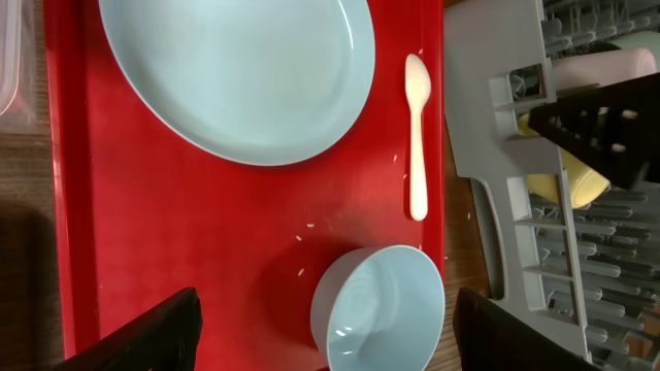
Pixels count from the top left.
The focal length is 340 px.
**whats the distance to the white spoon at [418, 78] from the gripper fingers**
27.1 centimeters

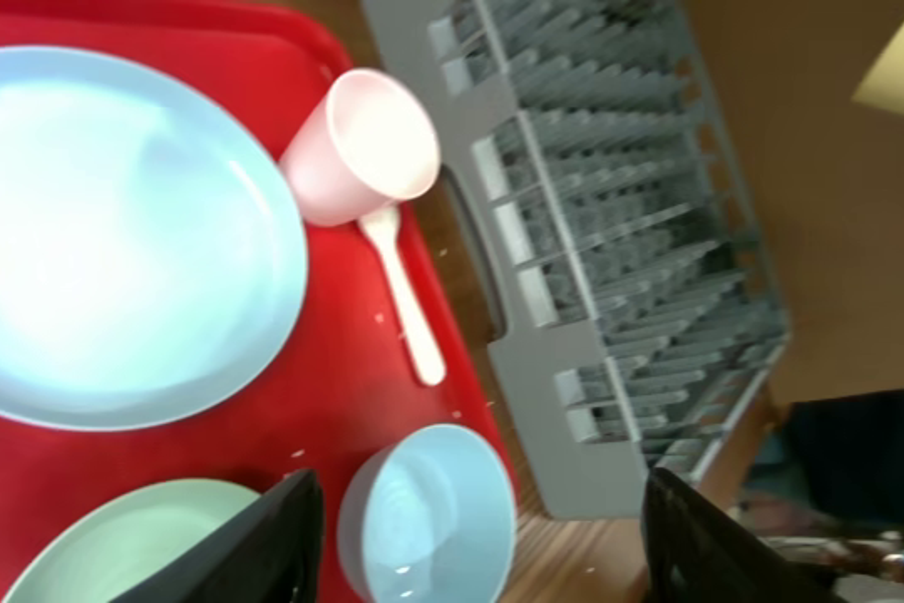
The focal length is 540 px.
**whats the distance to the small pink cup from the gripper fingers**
27.1 centimeters

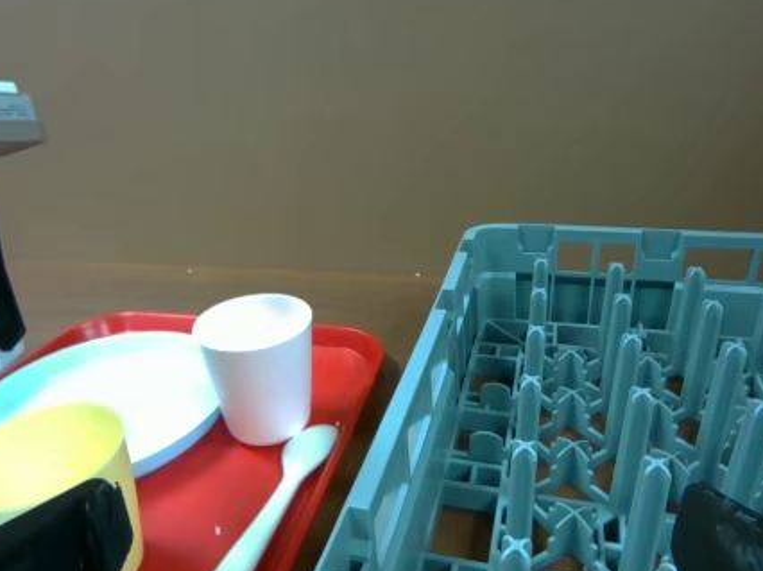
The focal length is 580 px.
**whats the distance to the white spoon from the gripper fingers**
28.6 centimeters

